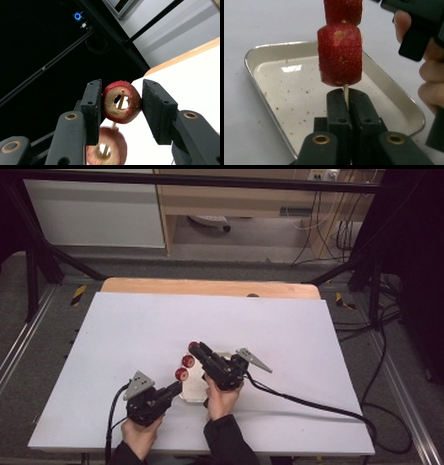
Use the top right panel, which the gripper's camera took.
In real life, the lowest strawberry at [340, 53] is about 0.03 metres long.
The tray at [263, 59] and the skewer at [347, 92] differ in depth, and the closer of them is the skewer.
A gripper closing on the lowest strawberry at [340, 53] needs an opening of about 0.02 metres.
